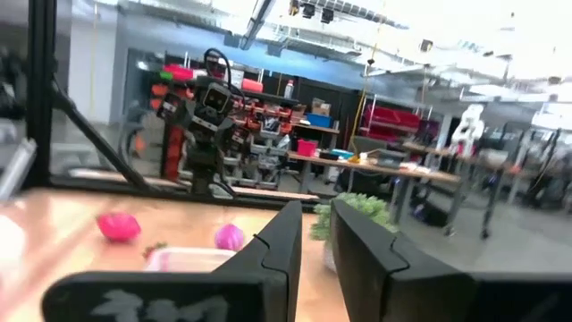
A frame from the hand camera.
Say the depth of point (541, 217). 491.6 centimetres
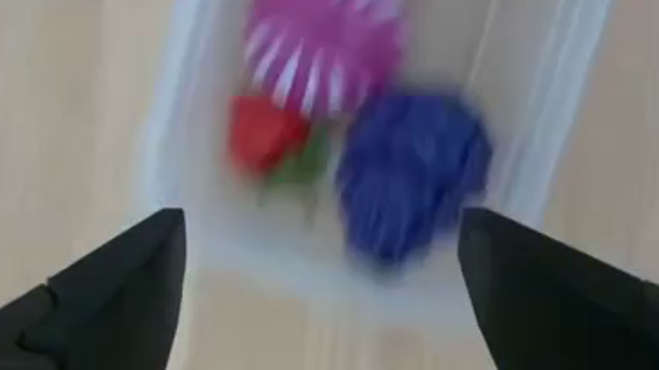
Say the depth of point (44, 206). 23.3 centimetres
